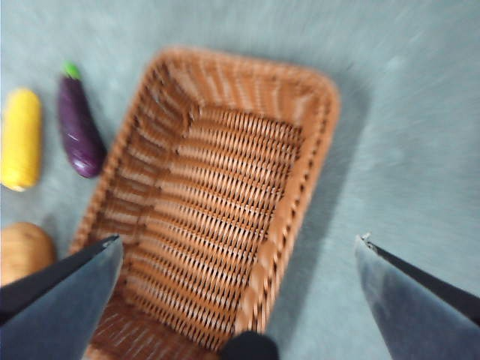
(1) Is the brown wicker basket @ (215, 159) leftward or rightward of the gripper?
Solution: left
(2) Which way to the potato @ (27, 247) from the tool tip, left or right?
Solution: left
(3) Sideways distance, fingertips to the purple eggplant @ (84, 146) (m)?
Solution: left: 0.17 metres
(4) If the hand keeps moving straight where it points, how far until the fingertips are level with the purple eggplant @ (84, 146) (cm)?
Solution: 23 centimetres
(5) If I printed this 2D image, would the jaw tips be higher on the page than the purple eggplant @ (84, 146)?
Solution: no
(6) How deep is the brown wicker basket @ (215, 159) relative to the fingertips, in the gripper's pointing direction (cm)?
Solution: 20 centimetres
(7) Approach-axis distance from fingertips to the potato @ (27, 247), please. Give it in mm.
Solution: 180 millimetres
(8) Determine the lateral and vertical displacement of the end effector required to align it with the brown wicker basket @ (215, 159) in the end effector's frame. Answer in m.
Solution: left: 0.03 metres and down: 0.03 metres
